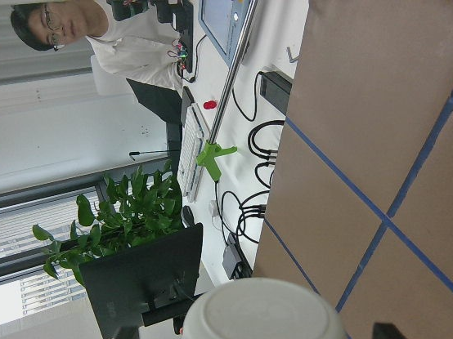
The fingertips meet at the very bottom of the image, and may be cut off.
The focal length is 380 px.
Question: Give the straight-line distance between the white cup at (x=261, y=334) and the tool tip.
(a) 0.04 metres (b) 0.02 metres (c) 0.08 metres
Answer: a

